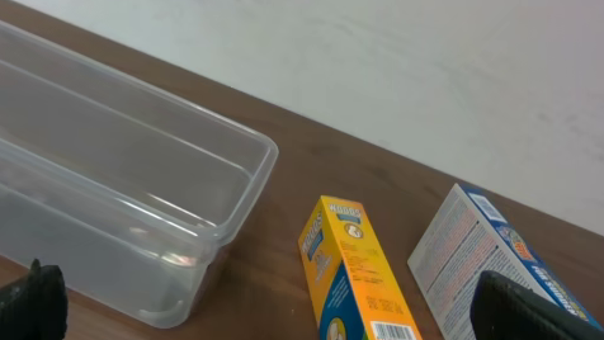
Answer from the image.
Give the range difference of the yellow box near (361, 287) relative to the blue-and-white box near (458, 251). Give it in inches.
-2.8
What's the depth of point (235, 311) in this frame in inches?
11.7
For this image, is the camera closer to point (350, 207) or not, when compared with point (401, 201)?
yes
